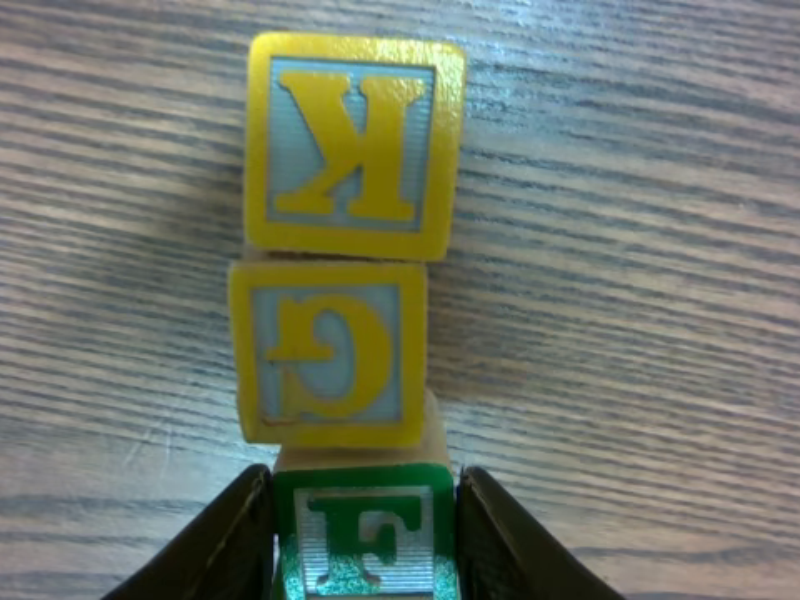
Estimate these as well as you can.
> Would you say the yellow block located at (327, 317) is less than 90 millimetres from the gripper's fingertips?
Yes
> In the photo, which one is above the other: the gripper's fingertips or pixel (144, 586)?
The gripper's fingertips
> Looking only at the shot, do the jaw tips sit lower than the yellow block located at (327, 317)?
Yes
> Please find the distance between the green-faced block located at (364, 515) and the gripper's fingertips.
0.011 metres
